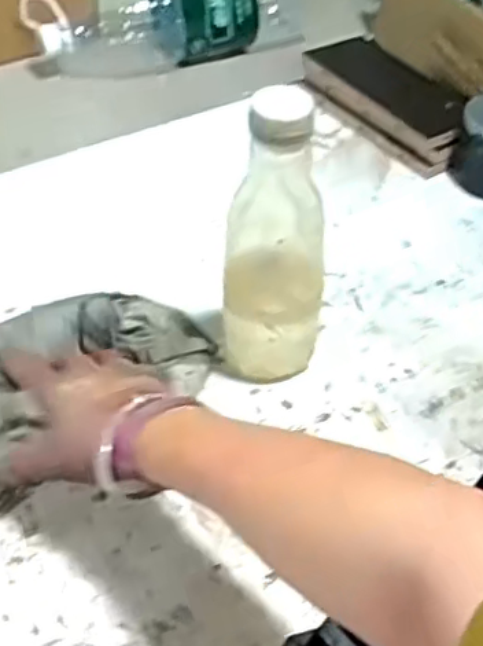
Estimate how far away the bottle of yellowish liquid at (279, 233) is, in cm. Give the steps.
Edges: (285, 83), (270, 381)
Physical span ≈ 20.9 cm
Apparent span = sqrt((285 - 270)^2 + (381 - 83)^2) = 298 px
Focal length ≈ 810 px
Distance = focal length * physical span / apparent span = 810 * 20.9 / 298 = 56.8 cm
